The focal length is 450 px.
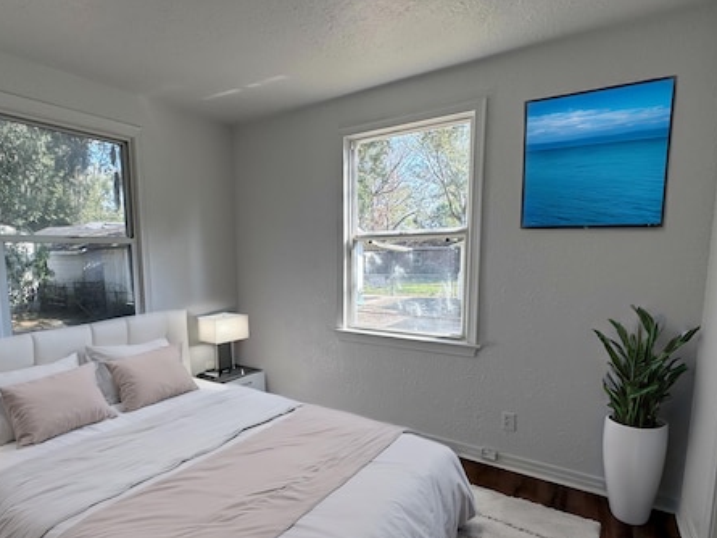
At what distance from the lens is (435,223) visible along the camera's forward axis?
3.22 metres

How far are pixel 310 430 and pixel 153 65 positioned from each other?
2.34 m

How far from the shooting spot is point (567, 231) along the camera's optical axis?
274cm

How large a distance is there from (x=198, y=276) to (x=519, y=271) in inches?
95.1

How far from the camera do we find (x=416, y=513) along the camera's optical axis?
167 centimetres

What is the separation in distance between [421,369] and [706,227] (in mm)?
1720

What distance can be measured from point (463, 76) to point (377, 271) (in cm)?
139

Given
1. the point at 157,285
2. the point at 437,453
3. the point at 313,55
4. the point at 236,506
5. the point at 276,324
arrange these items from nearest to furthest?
1. the point at 236,506
2. the point at 437,453
3. the point at 313,55
4. the point at 157,285
5. the point at 276,324

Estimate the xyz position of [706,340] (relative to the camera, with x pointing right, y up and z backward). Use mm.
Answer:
(1615, -353, -2330)

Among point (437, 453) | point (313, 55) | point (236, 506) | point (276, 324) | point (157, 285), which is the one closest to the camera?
point (236, 506)

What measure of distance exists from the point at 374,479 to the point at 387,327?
67.6 inches

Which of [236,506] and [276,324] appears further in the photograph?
[276,324]

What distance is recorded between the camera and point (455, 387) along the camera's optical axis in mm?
3099

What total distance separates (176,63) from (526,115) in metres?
2.09

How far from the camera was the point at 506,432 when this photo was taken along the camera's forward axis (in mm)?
2946

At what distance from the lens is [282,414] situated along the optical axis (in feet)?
7.87

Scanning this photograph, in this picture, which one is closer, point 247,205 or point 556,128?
point 556,128

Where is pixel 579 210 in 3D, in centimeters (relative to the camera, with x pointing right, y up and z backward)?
(119, 31, -270)

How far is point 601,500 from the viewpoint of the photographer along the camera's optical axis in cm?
264

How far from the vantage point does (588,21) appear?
8.35ft

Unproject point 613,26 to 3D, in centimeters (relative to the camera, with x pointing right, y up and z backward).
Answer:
(128, 124, -262)

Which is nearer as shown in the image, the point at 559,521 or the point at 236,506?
the point at 236,506

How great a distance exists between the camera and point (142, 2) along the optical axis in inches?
79.6
